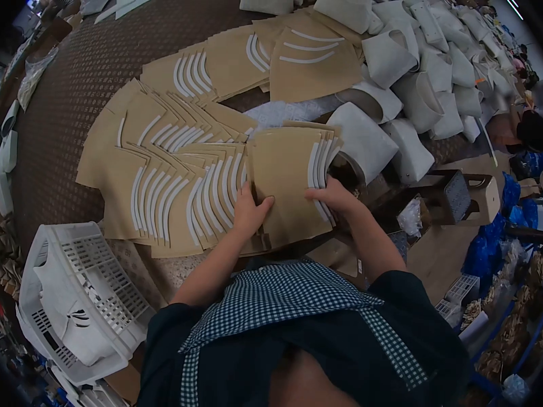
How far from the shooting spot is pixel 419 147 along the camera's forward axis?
504mm

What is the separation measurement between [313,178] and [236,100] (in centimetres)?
31.9

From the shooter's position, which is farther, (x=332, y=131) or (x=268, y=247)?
(x=268, y=247)

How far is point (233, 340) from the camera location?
0.188 meters

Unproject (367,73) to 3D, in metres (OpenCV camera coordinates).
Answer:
(0.280, -0.380, 0.474)

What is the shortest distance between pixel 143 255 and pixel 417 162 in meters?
0.849

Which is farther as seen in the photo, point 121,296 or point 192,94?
point 192,94

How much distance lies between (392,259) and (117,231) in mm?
710

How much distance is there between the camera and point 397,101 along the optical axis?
490 mm

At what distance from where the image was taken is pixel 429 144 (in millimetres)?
582

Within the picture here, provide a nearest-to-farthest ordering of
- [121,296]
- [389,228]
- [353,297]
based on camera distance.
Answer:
[353,297] < [121,296] < [389,228]

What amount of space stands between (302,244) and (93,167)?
0.705m

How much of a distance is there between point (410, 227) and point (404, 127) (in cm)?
73.6

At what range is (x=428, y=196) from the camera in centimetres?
108.1

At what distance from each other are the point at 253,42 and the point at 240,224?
1.873 ft

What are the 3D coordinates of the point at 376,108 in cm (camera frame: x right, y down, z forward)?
(33.8, -30.7, 56.1)

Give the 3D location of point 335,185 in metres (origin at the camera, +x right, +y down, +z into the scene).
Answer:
(0.144, -0.040, 0.452)

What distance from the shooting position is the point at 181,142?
523 mm

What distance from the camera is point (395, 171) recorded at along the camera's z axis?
0.557 m

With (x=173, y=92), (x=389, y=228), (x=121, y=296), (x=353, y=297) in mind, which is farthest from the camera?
(x=389, y=228)

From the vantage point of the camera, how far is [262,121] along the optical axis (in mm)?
548

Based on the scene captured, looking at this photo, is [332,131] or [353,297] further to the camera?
[332,131]

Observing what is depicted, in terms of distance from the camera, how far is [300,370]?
0.491ft
